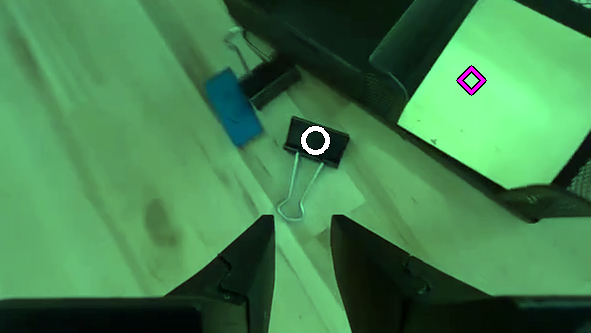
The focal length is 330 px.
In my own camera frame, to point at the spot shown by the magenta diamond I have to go up.
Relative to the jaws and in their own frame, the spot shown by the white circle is 11 millimetres to the right, 10 millimetres up and 74 millimetres forward.
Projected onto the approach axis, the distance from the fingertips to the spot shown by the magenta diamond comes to 76 millimetres.
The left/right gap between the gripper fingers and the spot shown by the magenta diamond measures 90 millimetres to the right.
